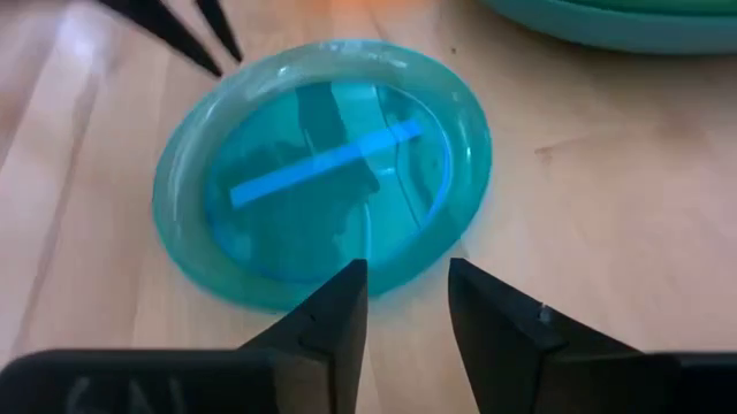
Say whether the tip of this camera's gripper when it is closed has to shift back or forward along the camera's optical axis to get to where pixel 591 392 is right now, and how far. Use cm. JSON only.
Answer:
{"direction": "back", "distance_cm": 6.2}

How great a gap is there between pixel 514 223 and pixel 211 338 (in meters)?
0.127

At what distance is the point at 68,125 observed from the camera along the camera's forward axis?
0.733 feet

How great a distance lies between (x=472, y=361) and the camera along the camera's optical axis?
8.7 centimetres

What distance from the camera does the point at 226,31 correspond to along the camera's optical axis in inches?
6.61

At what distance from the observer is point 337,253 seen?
0.502ft

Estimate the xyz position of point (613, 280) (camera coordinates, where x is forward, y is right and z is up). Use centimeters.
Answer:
(13.3, 8.8, -2.6)

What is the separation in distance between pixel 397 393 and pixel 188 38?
0.168m

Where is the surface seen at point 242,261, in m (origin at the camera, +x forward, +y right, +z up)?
(0.157, -0.054, -0.023)

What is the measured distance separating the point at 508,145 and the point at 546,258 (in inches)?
2.25

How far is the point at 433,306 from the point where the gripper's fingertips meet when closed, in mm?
35

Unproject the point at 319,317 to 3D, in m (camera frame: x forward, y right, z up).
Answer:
(0.069, -0.009, -0.020)

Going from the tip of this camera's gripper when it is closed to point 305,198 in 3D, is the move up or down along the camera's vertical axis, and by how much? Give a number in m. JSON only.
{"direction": "up", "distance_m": 0.023}

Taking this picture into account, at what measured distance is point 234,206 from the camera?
0.568ft

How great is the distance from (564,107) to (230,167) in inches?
6.56

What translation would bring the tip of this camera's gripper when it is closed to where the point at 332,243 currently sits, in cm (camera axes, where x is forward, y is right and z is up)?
(4.7, -2.6, 0.4)

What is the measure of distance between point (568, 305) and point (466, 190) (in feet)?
0.190

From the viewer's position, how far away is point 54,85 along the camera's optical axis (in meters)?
0.249

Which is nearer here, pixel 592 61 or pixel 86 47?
pixel 592 61

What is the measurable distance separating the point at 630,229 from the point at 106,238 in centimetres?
22.6

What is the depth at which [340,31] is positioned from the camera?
0.238 metres

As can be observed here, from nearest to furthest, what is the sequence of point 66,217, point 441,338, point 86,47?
point 441,338, point 66,217, point 86,47

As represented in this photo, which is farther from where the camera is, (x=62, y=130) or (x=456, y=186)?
(x=62, y=130)

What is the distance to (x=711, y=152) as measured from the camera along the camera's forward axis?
15.6 centimetres

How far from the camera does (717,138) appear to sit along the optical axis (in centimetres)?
15.9

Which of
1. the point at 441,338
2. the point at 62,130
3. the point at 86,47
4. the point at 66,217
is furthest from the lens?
the point at 86,47

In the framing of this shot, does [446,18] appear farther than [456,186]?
Yes
